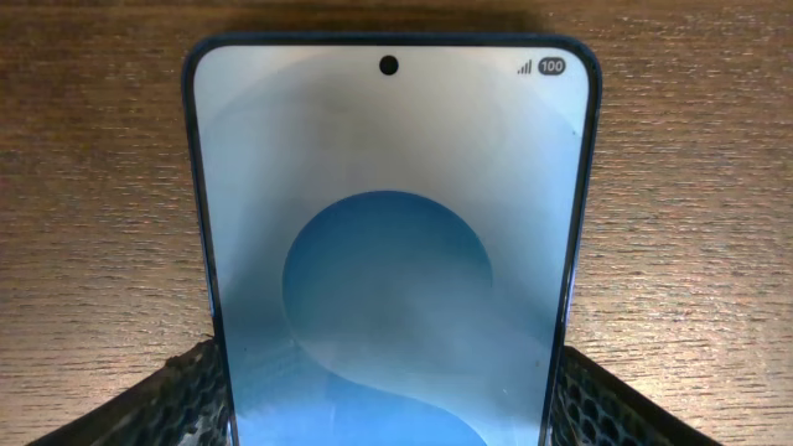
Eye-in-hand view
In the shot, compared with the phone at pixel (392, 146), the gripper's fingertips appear lower.
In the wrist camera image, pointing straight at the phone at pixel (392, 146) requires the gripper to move up.
